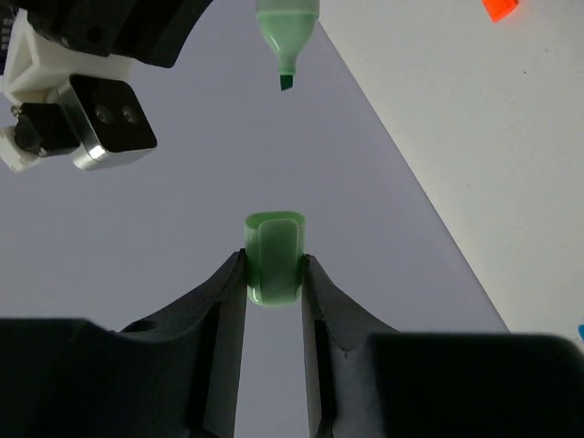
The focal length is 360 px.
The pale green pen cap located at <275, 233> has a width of 2 cm.
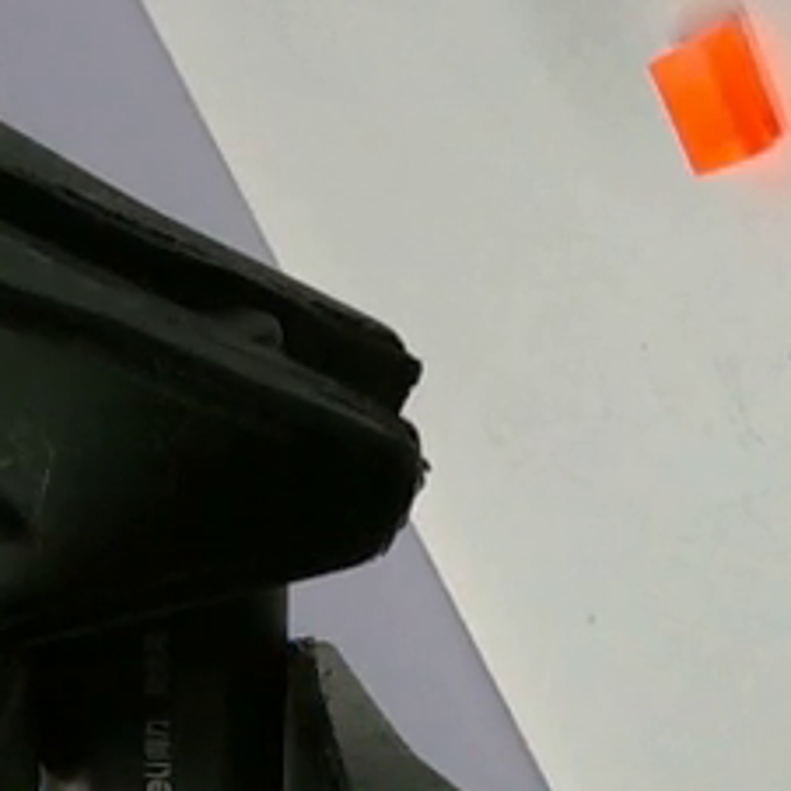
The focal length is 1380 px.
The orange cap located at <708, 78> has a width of 2 cm.
